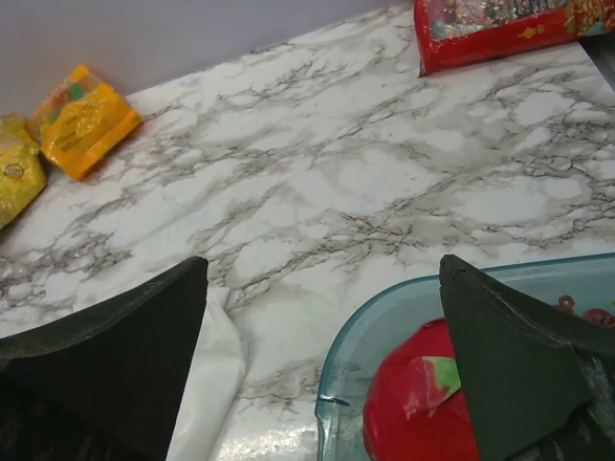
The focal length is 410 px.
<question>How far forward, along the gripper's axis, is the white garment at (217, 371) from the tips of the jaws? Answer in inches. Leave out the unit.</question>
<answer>1.9</answer>
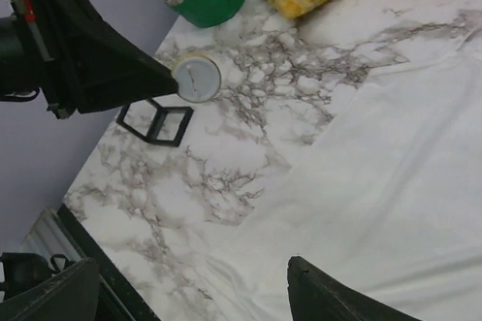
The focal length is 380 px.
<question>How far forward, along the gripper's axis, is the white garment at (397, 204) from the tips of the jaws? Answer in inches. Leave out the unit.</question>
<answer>6.6</answer>
